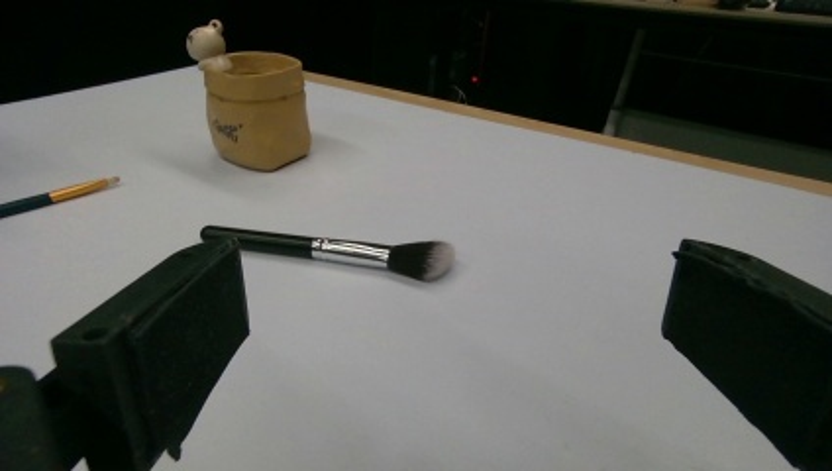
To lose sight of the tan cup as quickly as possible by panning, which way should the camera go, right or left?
right
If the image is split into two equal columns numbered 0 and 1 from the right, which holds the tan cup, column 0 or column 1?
column 1
